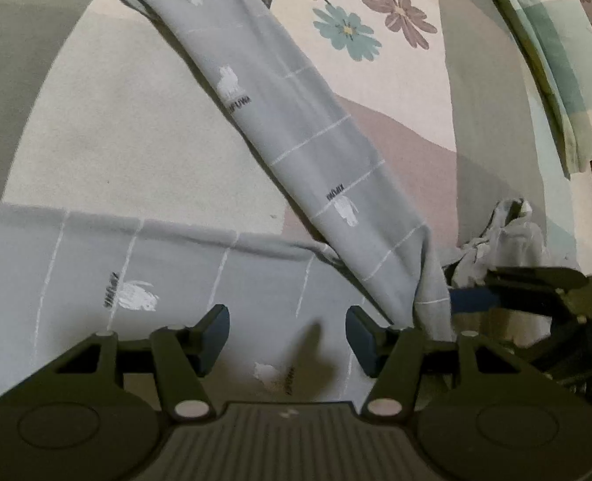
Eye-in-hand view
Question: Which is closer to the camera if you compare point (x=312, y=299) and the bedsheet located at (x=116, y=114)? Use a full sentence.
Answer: Looking at point (x=312, y=299) and the bedsheet located at (x=116, y=114), what sits nearer the lens is the bedsheet located at (x=116, y=114).

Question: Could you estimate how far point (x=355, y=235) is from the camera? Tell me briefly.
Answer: Point (x=355, y=235) is at a depth of 21.1 cm.

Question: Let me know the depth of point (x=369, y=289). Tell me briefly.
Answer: Looking through the camera, point (x=369, y=289) is about 21.3 cm away.

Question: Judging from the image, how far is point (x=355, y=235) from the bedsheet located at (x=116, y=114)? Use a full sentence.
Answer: A string stretched from point (x=355, y=235) to the bedsheet located at (x=116, y=114) would measure 16.5 cm.

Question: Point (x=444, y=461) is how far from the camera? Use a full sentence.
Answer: From the viewpoint of this photo, point (x=444, y=461) is 4.4 cm away.

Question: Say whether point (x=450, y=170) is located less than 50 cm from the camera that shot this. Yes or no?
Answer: Yes.

